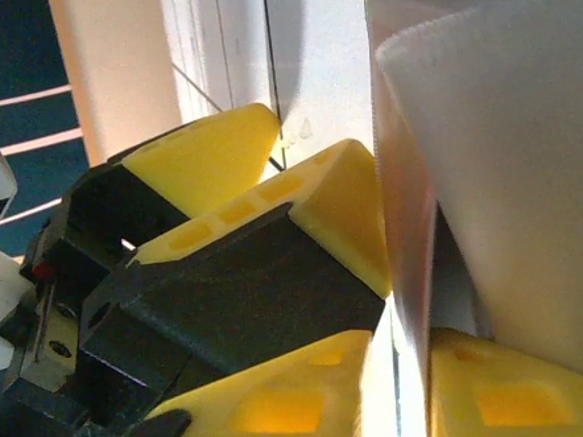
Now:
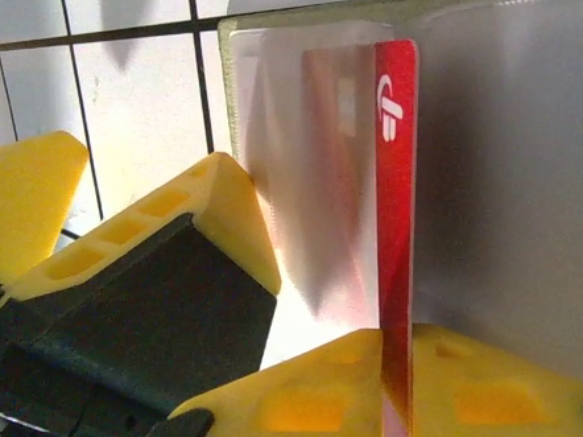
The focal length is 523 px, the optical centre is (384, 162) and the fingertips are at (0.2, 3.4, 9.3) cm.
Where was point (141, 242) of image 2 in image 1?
[242, 225]
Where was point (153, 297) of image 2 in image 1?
[239, 282]
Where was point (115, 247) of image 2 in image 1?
[222, 226]
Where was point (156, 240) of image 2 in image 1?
[252, 226]
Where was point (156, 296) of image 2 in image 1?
[242, 281]
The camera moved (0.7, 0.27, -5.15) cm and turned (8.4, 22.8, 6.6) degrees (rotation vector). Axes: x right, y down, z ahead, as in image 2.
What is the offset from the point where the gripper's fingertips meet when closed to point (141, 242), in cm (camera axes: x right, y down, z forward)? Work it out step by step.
Same point in image 1: (242, 225)
Lens distortion: small
Without the rotation = (242, 225) rotated by (-8.4, -22.8, -6.6) degrees = (-19, 364)
Parallax in x = -19 - 141 = -160 px
Pixels from centre = -19 - 384 = -403 px
Depth = (focal length × move right - pixels from centre × move ahead) / parallax = (523 × 0.7 - (-403) × (-5.15)) / (-160) = (366.1 - 2075.45) / (-160) = -1709.35 / (-160) = 10.7 cm
Right of the camera = (x - centre x) × depth / focal length = (141 - 384) × 10.7 / 523 = -5.0 cm
Down from the camera = (y - centre y) × depth / focal length = (242 - 162) × 10.7 / 523 = 1.6 cm
Offset = (right, down, depth) - fingertips = (-5.0, 1.6, 10.7) - (0.2, 3.4, 9.3) = (-5.2, -1.8, 1.4) cm
Would closing now pinch that exact spot? no
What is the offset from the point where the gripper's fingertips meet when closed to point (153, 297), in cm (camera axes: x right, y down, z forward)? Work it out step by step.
Same point in image 1: (239, 282)
Lens distortion: small
Without the rotation = (239, 282) rotated by (-8.4, -22.8, -6.6) degrees = (-20, 441)
Parallax in x = -20 - 153 = -173 px
Pixels from centre = -20 - 384 = -404 px
Depth = (focal length × move right - pixels from centre × move ahead) / parallax = (523 × 0.7 - (-404) × (-5.15)) / (-173) = (366.1 - 2080.6) / (-173) = -1714.5 / (-173) = 9.9 cm
Right of the camera = (x - centre x) × depth / focal length = (153 - 384) × 9.9 / 523 = -4.4 cm
Down from the camera = (y - centre y) × depth / focal length = (297 - 162) × 9.9 / 523 = 2.6 cm
Offset = (right, down, depth) - fingertips = (-4.4, 2.6, 9.9) - (0.2, 3.4, 9.3) = (-4.6, -0.8, 0.6) cm
Would closing now pinch that exact spot? maybe
